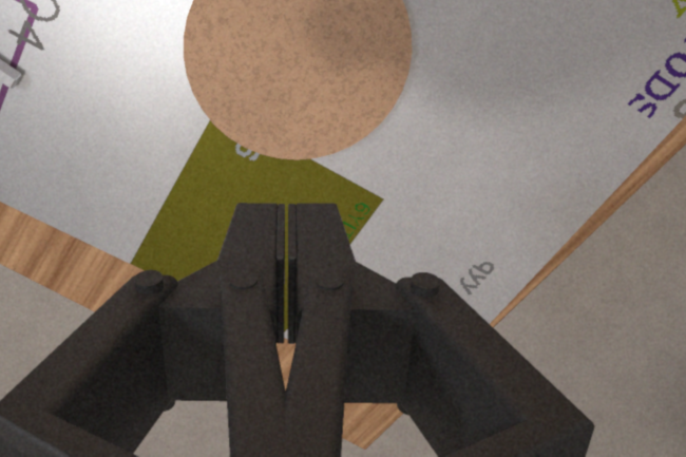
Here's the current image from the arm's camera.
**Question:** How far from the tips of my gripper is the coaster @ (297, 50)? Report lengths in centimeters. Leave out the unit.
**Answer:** 14.4

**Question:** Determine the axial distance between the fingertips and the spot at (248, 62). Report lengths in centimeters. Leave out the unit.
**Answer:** 14.4

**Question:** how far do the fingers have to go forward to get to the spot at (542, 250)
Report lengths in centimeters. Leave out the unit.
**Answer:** 14.5

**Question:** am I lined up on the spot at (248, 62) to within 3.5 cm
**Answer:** Yes

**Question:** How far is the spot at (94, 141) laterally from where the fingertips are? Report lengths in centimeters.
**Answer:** 8.6 to the left

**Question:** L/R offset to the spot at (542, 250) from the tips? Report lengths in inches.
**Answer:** 4.8 to the right

